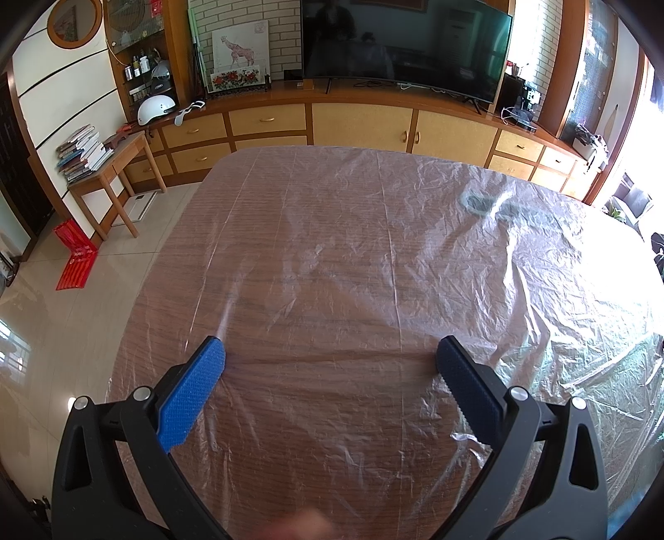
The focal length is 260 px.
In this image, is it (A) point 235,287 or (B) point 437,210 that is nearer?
(A) point 235,287

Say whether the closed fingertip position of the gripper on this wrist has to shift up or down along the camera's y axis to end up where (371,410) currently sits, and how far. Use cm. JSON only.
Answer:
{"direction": "down", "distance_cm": 2.4}

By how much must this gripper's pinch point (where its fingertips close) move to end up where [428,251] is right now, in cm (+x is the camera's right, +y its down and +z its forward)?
(6.0, -4.7, 1.4)

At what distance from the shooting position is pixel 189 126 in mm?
1138

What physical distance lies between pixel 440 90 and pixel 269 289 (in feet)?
5.982

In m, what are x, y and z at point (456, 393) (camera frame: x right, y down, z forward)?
(0.051, 0.049, 0.084)

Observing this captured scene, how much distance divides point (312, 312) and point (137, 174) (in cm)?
194.2

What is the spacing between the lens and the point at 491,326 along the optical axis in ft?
0.381

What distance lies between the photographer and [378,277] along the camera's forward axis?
0.134 metres

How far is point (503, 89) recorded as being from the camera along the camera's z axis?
104.6cm

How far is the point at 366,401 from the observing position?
3.85 inches

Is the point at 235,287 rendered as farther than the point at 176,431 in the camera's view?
Yes

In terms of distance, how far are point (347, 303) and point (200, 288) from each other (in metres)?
0.082

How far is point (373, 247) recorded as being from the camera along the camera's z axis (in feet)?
0.481

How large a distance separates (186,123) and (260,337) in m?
1.558

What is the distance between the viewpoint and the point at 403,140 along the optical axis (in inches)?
49.56

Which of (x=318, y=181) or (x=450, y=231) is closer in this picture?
(x=450, y=231)

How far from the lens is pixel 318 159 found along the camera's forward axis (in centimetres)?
20.4

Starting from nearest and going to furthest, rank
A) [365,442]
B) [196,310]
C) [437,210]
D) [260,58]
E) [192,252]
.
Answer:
[365,442]
[196,310]
[192,252]
[437,210]
[260,58]

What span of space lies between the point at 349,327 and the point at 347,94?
1388 mm

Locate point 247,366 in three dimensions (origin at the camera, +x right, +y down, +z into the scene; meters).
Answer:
(-0.037, 0.043, 0.106)

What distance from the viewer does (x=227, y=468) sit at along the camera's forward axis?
78mm

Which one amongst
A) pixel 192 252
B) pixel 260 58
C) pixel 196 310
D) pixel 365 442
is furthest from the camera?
pixel 260 58

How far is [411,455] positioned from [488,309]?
88mm

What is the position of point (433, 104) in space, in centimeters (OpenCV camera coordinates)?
(58.5, -93.9, 110.8)

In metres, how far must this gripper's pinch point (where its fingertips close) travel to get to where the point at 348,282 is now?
0.031

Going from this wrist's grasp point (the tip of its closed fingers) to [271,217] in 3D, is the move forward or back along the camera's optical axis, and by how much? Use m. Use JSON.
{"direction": "forward", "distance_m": 0.031}
